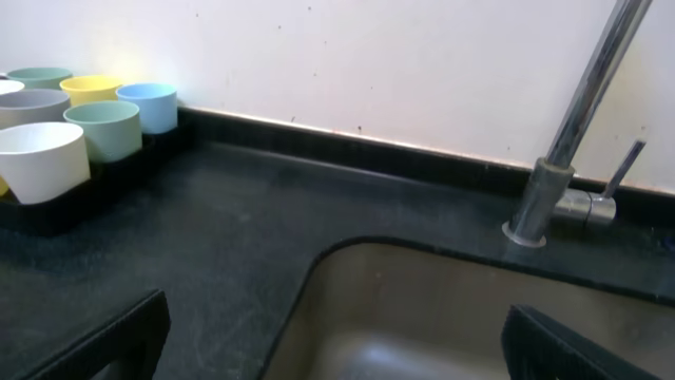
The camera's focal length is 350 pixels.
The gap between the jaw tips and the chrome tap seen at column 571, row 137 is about 34.4 centimetres.
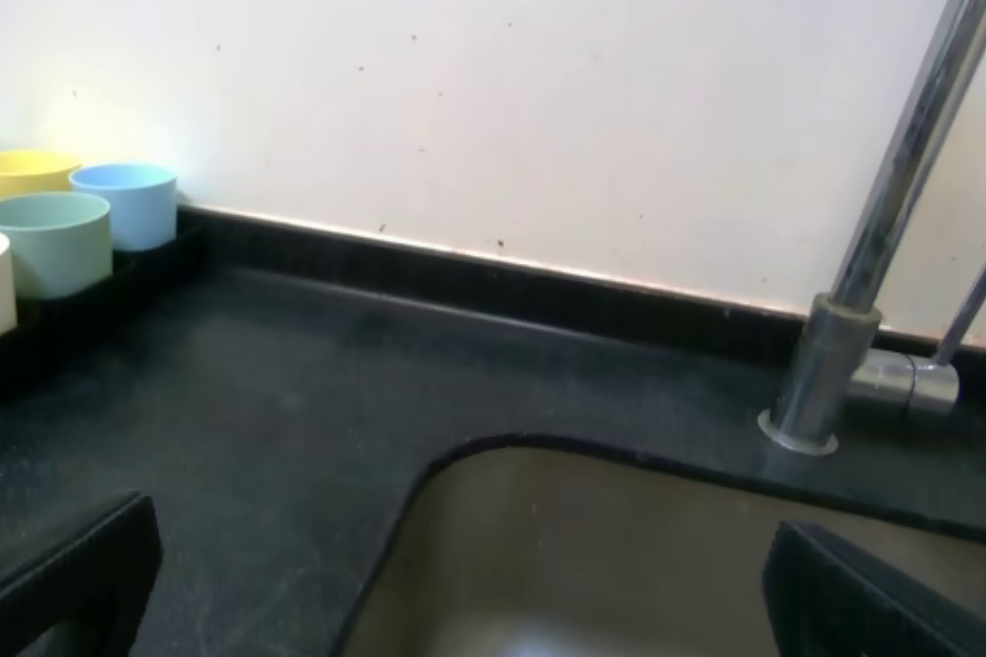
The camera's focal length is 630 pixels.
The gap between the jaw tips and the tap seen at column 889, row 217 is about 34.5 centimetres.
